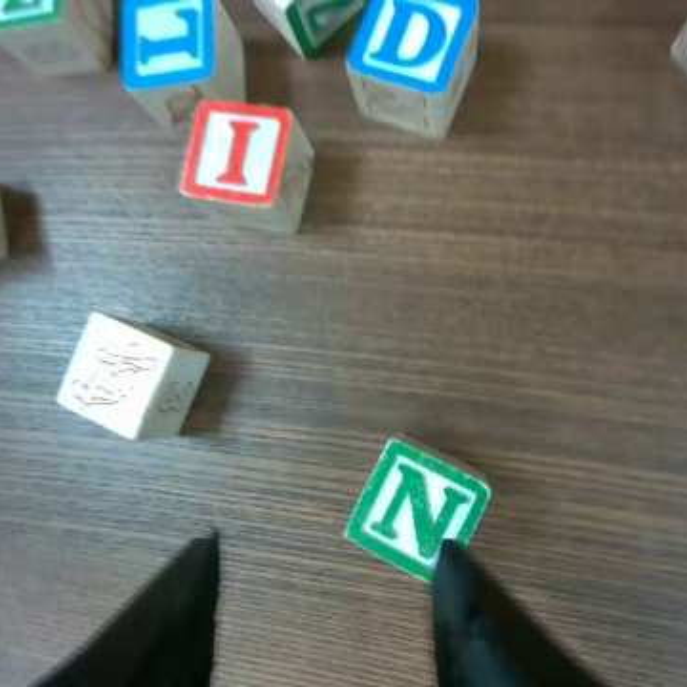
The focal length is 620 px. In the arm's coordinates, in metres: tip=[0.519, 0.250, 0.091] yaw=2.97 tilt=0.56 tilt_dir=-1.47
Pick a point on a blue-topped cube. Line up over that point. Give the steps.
Blue-topped cube: at (415, 44)
Spot straight below the gripper: (370, 504)
Gap right in the image ≈ 0.013 m
Gap up in the image ≈ 0.126 m
Image right, in the arm's axes = (cos(yaw), sin(yaw)) = (cos(2.97), sin(2.97)) = (-0.985, 0.171)
Image up, in the arm's axes = (-sin(yaw), cos(yaw)) = (-0.171, -0.985)
Move = gap right × image right + gap up × image up = 0.013 × (-0.985, 0.171) + 0.126 × (-0.171, -0.985) = (-0.034, -0.122) m
Target = tip + move = (0.519, 0.250) + (-0.034, -0.122) = (0.485, 0.128) m
Length of the move = √((-0.034)² + (-0.122)²) = 0.127 m
Lined up already (within 0.02 m)? 0.127 ≥ 0.02, so no
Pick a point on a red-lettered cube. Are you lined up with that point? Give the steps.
Red-lettered cube: at (249, 165)
Spot straight below the gripper: (370, 504)
Gap right in the image ≈ -0.036 m
Gap up in the image ≈ 0.094 m
Image right, in the arm's axes = (cos(yaw), sin(yaw)) = (cos(2.97), sin(2.97)) = (-0.985, 0.171)
Image up, in the arm's axes = (-sin(yaw), cos(yaw)) = (-0.171, -0.985)
Move = gap right × image right + gap up × image up = -0.036 × (-0.985, 0.171) + 0.094 × (-0.171, -0.985) = (0.019, -0.099) m
Target = tip + move = (0.519, 0.250) + (0.019, -0.099) = (0.538, 0.151) m
Length of the move = √(0.019² + (-0.099)²) = 0.101 m
Lined up (within 0.02 m)? 0.101 ≥ 0.02, so no
